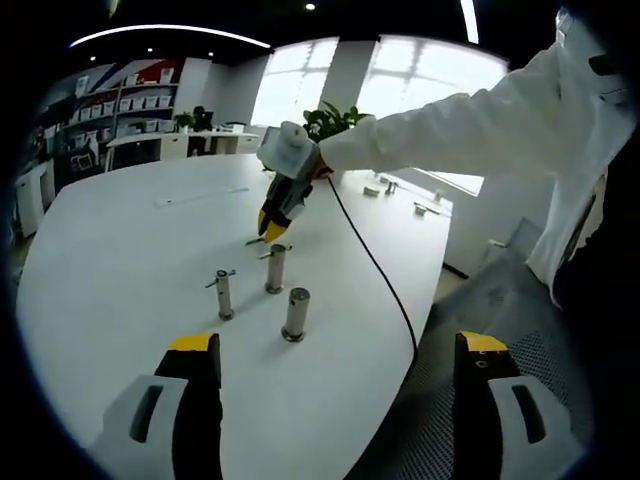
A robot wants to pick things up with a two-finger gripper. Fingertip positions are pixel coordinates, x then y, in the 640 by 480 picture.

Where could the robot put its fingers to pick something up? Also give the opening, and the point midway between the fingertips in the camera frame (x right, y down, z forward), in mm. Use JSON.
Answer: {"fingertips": [[202, 303], [243, 288]], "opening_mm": 51, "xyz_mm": [-118, 55, 199]}

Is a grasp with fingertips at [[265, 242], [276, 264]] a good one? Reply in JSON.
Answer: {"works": false, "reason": "finger_hits_object"}

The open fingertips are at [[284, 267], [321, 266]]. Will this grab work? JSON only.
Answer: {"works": false, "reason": "finger_hits_object"}

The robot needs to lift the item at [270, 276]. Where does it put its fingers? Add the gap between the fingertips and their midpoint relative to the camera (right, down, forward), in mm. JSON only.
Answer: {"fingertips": [[264, 262], [288, 273]], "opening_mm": 37, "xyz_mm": [-74, 30, 262]}

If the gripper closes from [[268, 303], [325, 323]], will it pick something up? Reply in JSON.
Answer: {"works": true}

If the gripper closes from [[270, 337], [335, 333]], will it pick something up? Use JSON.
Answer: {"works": false, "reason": "misses"}

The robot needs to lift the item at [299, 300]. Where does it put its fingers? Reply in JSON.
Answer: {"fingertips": [[269, 311], [320, 315]]}

